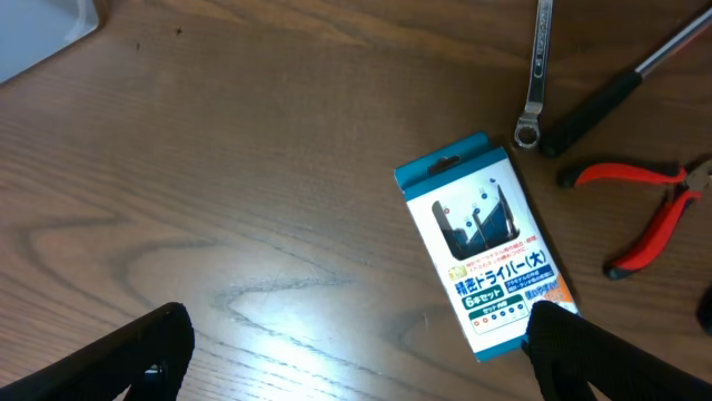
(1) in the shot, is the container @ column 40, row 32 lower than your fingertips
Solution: no
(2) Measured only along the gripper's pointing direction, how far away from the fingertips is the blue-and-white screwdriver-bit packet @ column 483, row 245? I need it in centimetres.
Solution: 14.2cm
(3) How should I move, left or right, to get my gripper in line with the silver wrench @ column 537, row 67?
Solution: right
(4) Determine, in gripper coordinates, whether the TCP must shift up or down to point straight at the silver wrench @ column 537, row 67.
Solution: up
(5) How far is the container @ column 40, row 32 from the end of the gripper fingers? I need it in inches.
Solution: 15.4in
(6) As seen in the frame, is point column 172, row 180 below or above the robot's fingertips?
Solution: above
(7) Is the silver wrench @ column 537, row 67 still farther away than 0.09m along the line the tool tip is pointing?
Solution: yes
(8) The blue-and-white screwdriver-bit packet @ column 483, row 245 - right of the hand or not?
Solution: yes
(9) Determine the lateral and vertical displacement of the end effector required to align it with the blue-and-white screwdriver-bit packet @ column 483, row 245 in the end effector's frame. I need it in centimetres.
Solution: right by 8.9cm / down by 6.2cm
